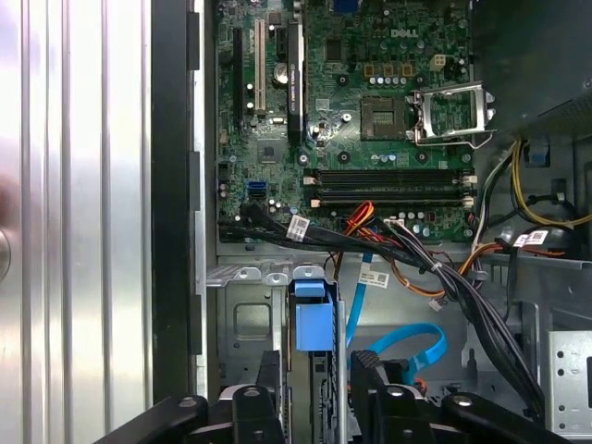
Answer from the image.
A straight line from the surface at <391, 40> to the disk at <312, 319> would be 29 cm long.
The camera is separated from the disk at <312, 319> by 21 cm.
The real-world distance between the surface at <457, 425> and the surface at <65, 131> is approximately 41 cm.
Of the surface at <457, 425> and the surface at <429, 38>, the one with the larger depth is the surface at <429, 38>.
